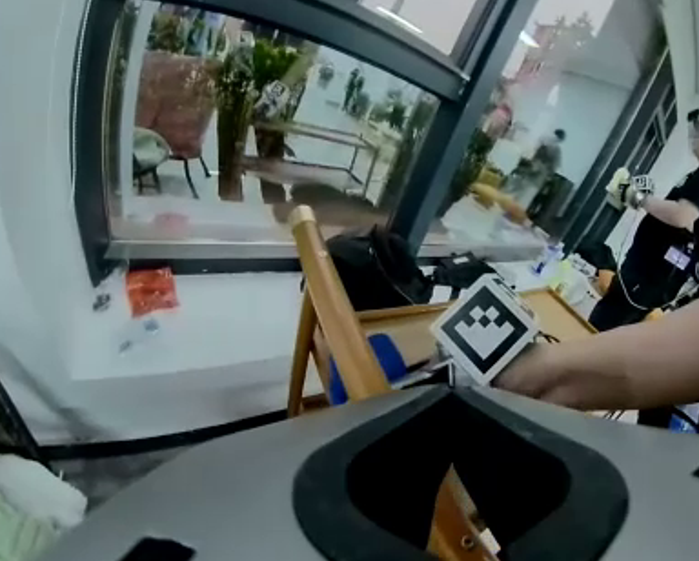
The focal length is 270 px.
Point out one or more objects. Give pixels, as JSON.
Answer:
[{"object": "person", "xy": [678, 230]}]

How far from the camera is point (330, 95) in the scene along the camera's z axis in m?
0.659

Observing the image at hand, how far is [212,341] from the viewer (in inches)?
24.76

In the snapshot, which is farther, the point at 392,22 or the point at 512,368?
the point at 392,22

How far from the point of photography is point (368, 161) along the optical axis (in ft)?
2.711

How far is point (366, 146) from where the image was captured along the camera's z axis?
2.594 ft

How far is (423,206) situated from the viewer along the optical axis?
32.92 inches

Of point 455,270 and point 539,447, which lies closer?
point 539,447

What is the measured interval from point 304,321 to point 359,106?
657 millimetres

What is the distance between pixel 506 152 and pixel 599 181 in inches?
46.77

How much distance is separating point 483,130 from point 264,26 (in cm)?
80.2

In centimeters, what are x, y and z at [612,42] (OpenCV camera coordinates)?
(124.2, -126.0, 67.2)

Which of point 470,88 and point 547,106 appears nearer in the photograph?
point 470,88

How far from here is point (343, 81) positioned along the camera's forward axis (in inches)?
25.15

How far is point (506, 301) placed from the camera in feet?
0.621

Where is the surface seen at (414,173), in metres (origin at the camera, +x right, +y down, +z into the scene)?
(0.197, -0.349, 0.843)

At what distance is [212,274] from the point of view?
77.7cm

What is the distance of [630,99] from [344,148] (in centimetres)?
208.9
